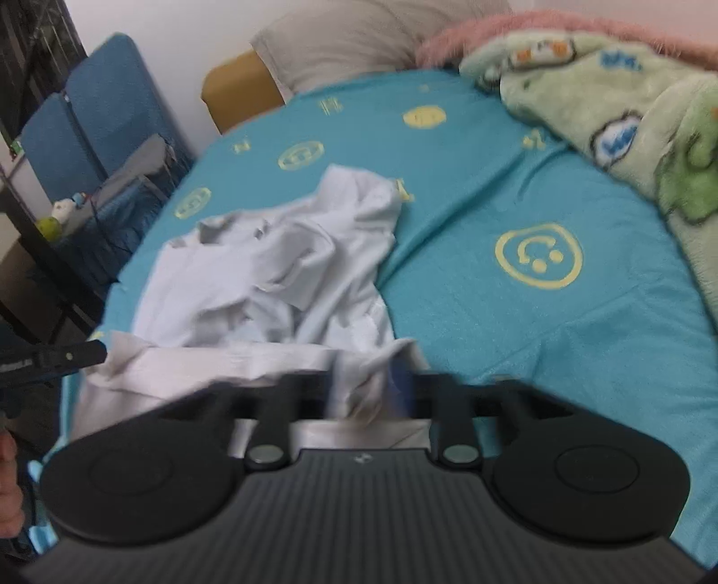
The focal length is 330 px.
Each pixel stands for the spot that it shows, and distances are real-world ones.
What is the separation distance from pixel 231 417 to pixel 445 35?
77.9 centimetres

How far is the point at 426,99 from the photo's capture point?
52.6 cm

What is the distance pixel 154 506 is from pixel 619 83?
0.488 metres

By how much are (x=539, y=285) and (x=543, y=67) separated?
339 millimetres

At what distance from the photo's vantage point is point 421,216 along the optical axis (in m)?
0.304

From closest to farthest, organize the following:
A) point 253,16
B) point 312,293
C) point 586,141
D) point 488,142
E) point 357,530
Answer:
point 357,530 → point 312,293 → point 586,141 → point 488,142 → point 253,16

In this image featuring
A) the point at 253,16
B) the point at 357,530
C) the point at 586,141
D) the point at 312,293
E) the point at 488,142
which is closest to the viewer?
the point at 357,530

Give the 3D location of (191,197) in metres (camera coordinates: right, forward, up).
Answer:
(-0.300, 0.515, 0.135)

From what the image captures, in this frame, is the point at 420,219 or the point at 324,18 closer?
the point at 420,219

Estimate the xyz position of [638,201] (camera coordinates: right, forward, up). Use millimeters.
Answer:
(273, 243, 73)

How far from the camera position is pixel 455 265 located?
0.872 feet

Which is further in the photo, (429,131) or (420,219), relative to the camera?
(429,131)

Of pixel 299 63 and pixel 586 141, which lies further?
pixel 299 63

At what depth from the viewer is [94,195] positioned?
0.767m

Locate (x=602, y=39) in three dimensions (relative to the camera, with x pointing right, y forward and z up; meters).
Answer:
(0.343, 0.292, 0.340)

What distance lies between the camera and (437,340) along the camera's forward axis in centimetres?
21.8

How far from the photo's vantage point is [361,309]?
0.221 metres

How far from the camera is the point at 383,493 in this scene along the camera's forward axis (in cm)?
4.7

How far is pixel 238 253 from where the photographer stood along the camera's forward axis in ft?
0.914

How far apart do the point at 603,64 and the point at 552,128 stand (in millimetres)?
125

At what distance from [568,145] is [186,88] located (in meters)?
1.119

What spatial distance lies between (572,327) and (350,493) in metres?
0.216

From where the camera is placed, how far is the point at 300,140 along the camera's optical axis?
0.524m
